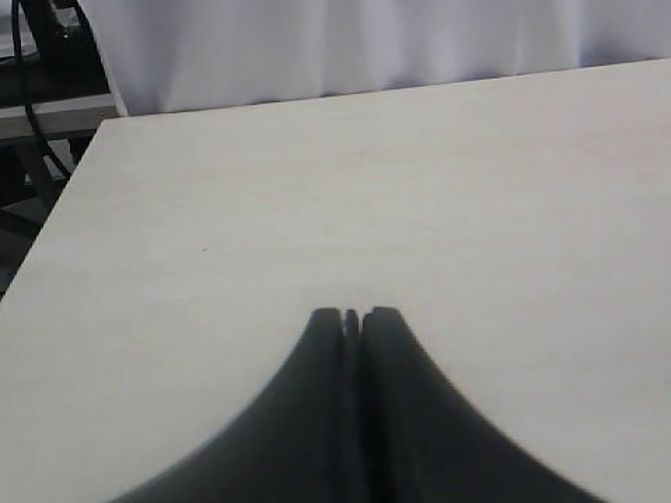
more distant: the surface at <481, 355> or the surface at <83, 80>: the surface at <83, 80>
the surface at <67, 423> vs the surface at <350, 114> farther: the surface at <350, 114>
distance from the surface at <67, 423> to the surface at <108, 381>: 3.0 centimetres
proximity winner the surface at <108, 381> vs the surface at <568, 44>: the surface at <108, 381>
